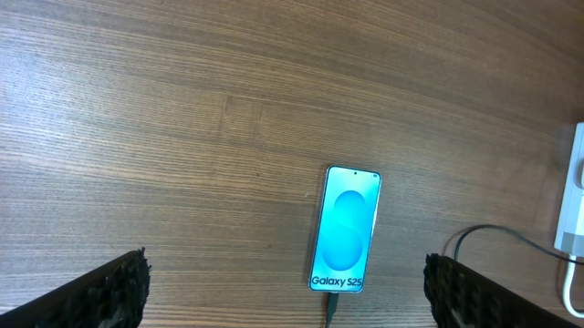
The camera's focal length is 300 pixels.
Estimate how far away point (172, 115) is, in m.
0.292
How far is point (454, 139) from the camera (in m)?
0.394
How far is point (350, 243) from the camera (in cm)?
34.7
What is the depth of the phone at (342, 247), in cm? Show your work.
Actual span ≈ 14.6 cm
Endpoints: (335, 291), (355, 168)
Span in the image = √((355 - 335)² + (291 - 168)²) = 125 px
Distance = focal length · actual span / span in the image = 300 · 14.6 / 125 = 35.0 cm
